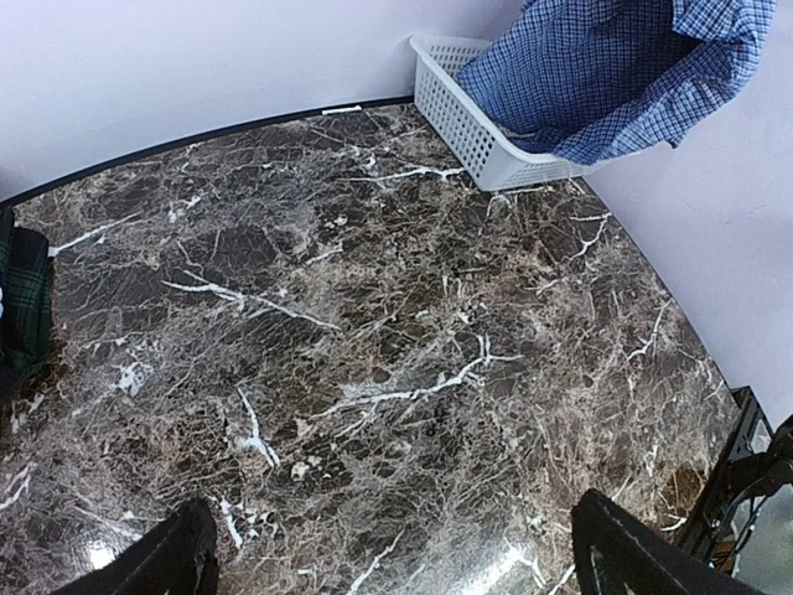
State the distance between the gripper fingertips and the dark green plaid cloth @ (26,322). Tell me briefly. Answer: 0.354 meters.
